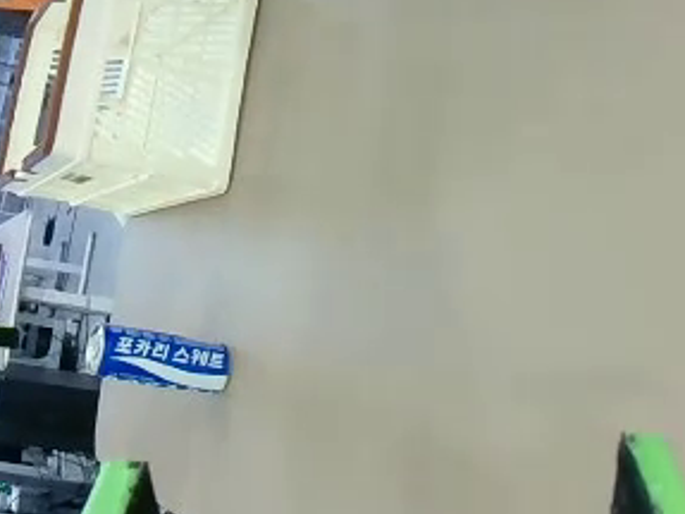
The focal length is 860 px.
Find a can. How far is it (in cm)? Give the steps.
Location: (168, 359)
Edge pixels: (103, 351), (230, 369)
Apparent size = √((230 − 103)² + (369 − 351)²) = 128 px
True size ≈ 12.8 cm
Distance from the camera = focal length × true size / apparent size = 860 × 12.8 / 128 = 86.0 cm
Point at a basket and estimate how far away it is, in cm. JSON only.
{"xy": [139, 68], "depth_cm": 88.1}
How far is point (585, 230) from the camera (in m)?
0.462
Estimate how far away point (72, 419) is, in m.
3.743
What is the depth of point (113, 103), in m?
0.867
